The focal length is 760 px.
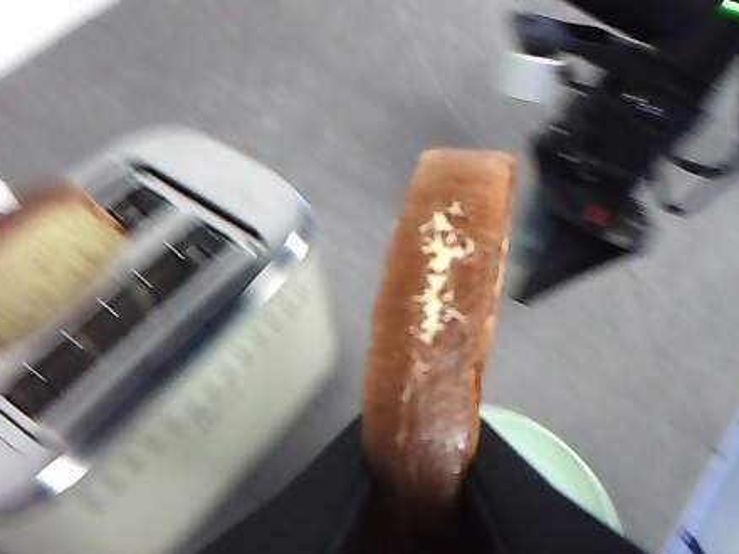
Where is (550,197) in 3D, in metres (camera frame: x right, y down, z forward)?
(0.098, -0.043, 0.408)

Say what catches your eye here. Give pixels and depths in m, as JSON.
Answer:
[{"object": "bread", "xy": [439, 321], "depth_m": 0.097}]

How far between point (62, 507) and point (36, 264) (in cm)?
12.9

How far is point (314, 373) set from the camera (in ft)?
1.812

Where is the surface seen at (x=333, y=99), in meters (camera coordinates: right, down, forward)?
(-0.036, -0.181, 0.778)

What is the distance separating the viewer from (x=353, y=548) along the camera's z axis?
9.5 cm

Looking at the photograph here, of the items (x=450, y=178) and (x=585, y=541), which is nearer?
(x=585, y=541)

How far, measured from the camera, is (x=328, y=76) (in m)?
0.798

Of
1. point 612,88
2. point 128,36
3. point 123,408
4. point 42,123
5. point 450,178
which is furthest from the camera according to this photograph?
point 128,36

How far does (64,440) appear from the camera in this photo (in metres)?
0.392

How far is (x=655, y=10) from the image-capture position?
333 millimetres

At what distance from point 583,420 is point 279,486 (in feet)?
0.754

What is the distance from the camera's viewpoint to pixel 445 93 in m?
0.773

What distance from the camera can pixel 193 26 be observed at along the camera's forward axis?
2.809 ft

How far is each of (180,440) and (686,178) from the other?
508mm

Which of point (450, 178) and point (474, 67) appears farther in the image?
point (474, 67)

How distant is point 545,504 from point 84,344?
1.233ft

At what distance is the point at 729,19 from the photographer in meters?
0.330
